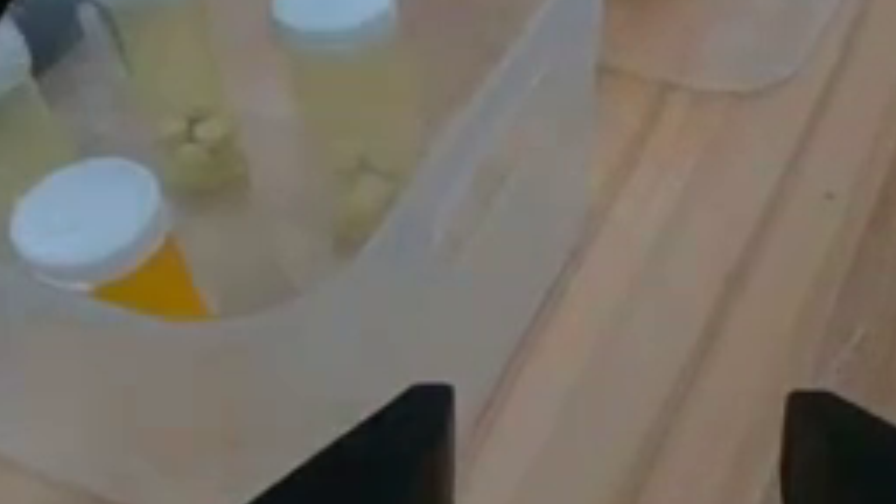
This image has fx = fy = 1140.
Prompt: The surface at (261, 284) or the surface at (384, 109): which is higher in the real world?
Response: The surface at (384, 109)

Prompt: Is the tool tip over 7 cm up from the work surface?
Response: Yes

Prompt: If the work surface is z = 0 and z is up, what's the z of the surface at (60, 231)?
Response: 6.6 cm

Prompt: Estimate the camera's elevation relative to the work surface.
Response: 19.6 cm

